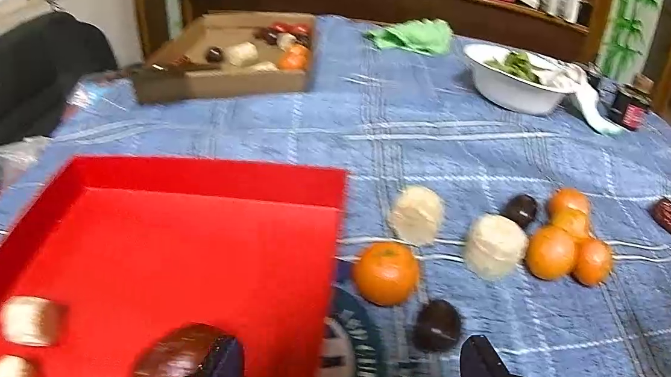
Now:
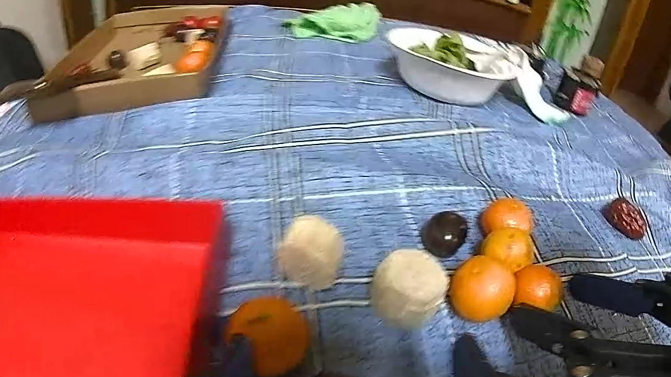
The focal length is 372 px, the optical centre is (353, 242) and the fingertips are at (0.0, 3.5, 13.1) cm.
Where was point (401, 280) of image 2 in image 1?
[491, 234]
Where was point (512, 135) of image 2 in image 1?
[572, 141]
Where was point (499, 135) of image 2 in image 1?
[562, 140]
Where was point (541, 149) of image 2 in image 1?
[596, 154]
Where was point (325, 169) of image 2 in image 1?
[422, 157]
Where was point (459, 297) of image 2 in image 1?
[534, 255]
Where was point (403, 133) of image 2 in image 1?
[482, 134]
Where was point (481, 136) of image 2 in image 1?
[547, 140]
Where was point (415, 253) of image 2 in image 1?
[501, 218]
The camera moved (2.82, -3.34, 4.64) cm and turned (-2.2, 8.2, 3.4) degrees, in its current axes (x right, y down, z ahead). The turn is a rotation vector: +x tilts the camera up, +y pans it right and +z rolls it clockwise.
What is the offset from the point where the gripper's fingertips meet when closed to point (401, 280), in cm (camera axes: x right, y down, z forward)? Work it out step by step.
Match in image 1: (491, 234)
Lens distortion: small
With the camera's turn undone = (491, 234) rotated by (2.2, -8.2, -3.4) degrees = (432, 214)
Parallax in y = 214 - 280 = -66 px
Pixels from centre = 214 - 242 = -28 px
Depth = (focal length · move down - pixels from centre · move ahead) / parallax = (372 · (-3.34) - (-28) · 4.64) / (-66) = (-1242.48 - (-129.92)) / (-66) = -1112.56 / (-66) = 16.9 cm
Right of the camera = (x - centre x) · depth / focal length = (401 - 353) · 16.9 / 372 = 2.2 cm
Down from the camera = (y - centre y) · depth / focal length = (280 - 242) · 16.9 / 372 = 1.7 cm
From the fingertips = (right, down, depth) - fingertips = (2.2, 1.7, 16.9) - (0.0, 3.5, 13.1) = (2.2, -1.8, 3.8) cm
Between the fingers? no
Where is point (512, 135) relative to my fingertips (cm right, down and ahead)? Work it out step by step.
Match in image 1: (572, 141)
Lens distortion: too large to triangulate
Depth ≈ 29.5 cm
Right of the camera ≈ 13.9 cm
Down from the camera ≈ -9.4 cm
From the fingertips = (right, down, depth) - fingertips = (13.9, -9.4, 29.5) - (0.0, 3.5, 13.1) = (13.9, -12.9, 16.4) cm
Between the fingers? no
